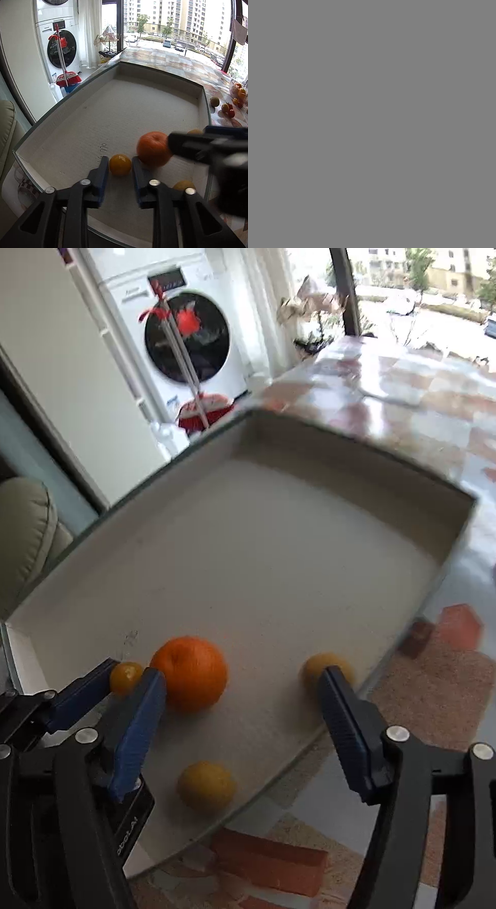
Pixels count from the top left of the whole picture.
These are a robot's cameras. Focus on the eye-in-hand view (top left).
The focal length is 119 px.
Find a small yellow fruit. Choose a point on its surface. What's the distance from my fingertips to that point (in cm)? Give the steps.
Where the fingertips would meet: at (120, 160), depth ~ 13.1 cm
Small yellow fruit: at (119, 164), depth ~ 10.7 cm
Ahead = object depth - fingertip depth = 10.7 - 13.1 = -2.4 cm
Right of the fingertips ~ 0.0 cm
Down from the fingertips ~ -0.2 cm
Total distance = sqrt(ahead**2 + right**2 + down**2) = sqrt((-2.4)**2 + 0.0**2 + (-0.2)**2) = 2.4 cm
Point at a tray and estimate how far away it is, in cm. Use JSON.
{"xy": [158, 106], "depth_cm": 19.8}
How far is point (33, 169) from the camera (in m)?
0.118
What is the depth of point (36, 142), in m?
0.130
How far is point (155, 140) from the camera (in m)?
0.110
